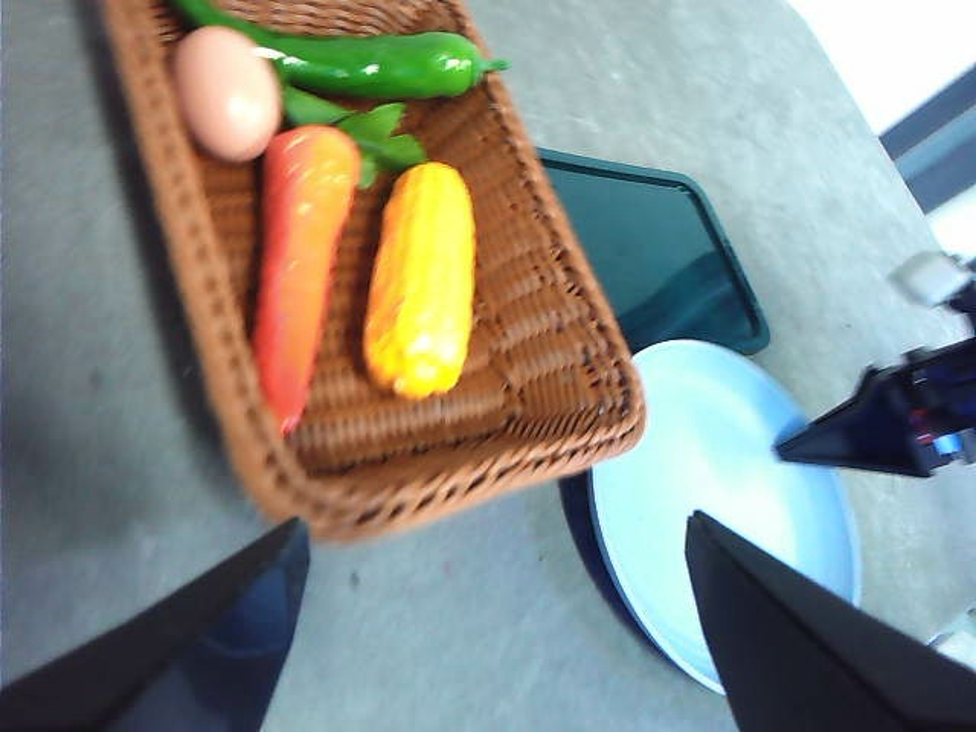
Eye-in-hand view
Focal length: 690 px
[INFO] depth order the basket seen at x=185, y=246 vs the carrot seen at x=298, y=252 - farther: the carrot
[INFO] the corn seen at x=420, y=278 grasp width: 4.7 cm
[INFO] 3D dist the basket seen at x=185, y=246 to the carrot seen at x=298, y=252: 5.8 cm
